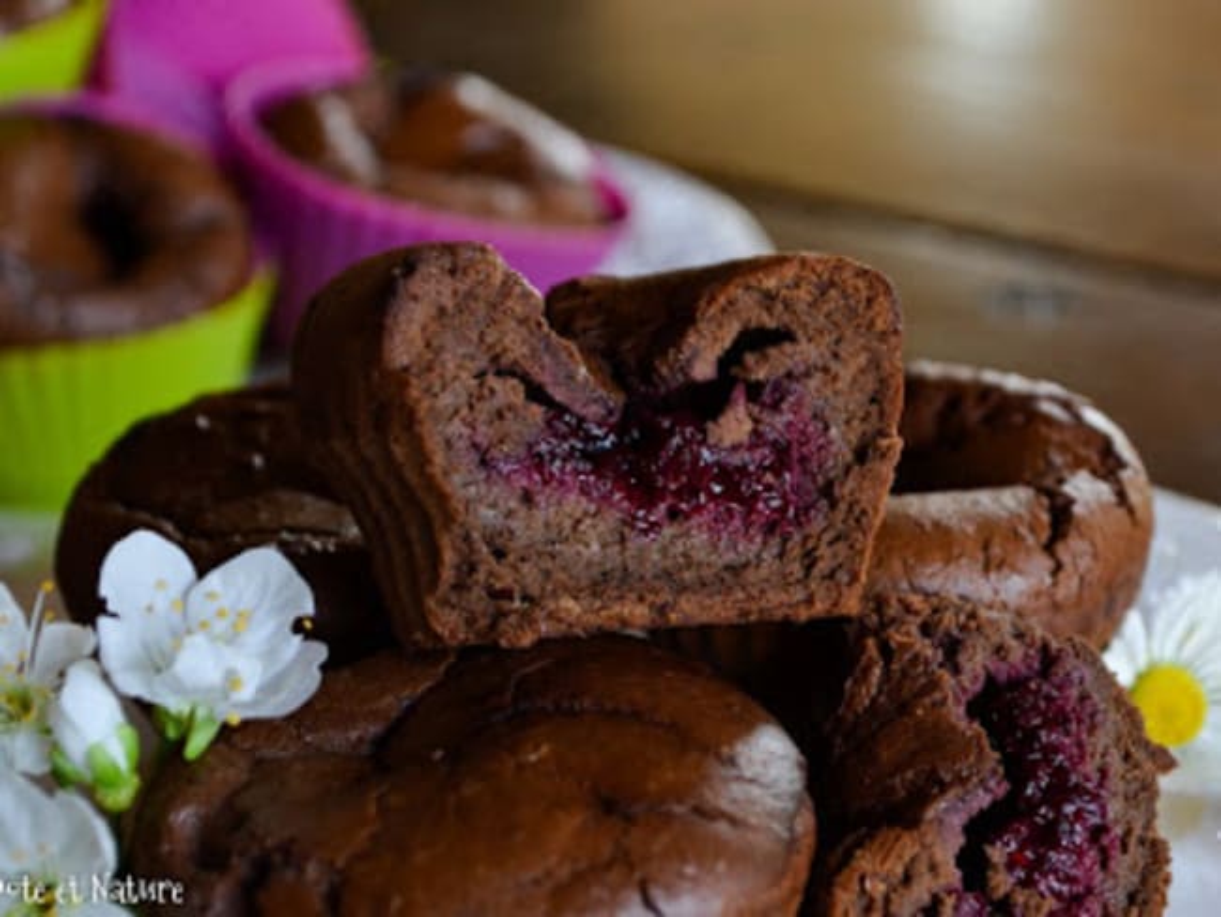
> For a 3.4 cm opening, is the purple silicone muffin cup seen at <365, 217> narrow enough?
nope
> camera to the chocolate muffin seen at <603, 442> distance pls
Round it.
About 30 cm.
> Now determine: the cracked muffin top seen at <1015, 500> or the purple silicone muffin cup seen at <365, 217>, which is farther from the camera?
That's the purple silicone muffin cup.
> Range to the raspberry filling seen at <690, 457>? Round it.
Approximately 30 cm.
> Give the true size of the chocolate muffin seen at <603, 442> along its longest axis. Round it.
Around 6 cm long.
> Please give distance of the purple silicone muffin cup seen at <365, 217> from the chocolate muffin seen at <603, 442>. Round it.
Roughly 18 cm in a straight line.
